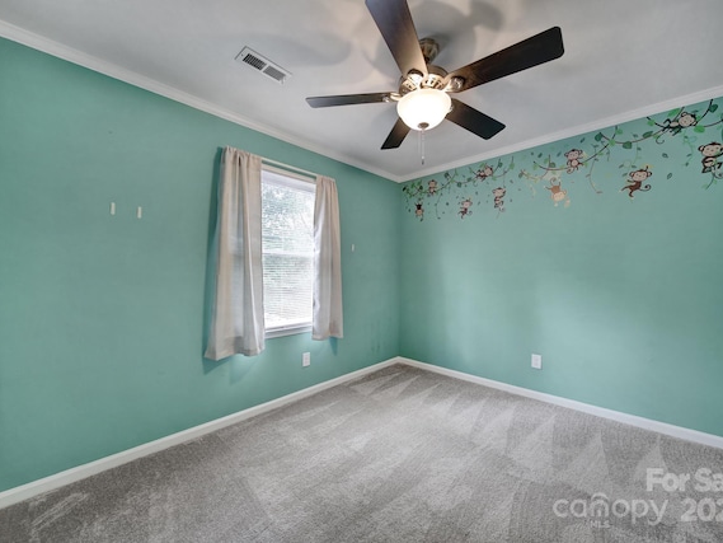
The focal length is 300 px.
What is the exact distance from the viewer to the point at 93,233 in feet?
6.16

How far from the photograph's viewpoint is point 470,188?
3.33 m

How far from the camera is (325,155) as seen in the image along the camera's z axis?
10.3ft

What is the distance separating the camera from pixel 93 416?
1.88m

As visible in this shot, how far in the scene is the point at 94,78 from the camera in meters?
1.90

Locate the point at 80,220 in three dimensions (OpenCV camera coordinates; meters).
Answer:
(-1.66, -0.30, 1.84)

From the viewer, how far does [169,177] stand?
2.16m

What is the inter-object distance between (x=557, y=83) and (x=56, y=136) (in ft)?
10.2

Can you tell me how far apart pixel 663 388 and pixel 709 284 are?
84 cm

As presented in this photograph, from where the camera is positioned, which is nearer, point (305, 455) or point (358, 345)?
point (305, 455)

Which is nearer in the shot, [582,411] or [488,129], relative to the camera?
[488,129]

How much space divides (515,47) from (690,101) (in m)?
1.91

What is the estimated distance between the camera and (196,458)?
202 centimetres

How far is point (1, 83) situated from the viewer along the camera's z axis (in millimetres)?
1655

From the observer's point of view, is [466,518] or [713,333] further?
[713,333]

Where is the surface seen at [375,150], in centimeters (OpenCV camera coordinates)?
(15, -126, 313)

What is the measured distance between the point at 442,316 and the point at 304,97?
104 inches

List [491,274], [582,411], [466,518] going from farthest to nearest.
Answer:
[491,274] → [582,411] → [466,518]

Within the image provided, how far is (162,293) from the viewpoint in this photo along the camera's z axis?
6.99 feet

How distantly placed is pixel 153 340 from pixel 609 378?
354 centimetres

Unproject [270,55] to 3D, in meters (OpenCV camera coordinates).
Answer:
(-0.54, -1.29, 1.81)

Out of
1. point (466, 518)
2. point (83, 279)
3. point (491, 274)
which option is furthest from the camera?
point (491, 274)

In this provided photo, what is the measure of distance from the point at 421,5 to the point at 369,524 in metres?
2.54
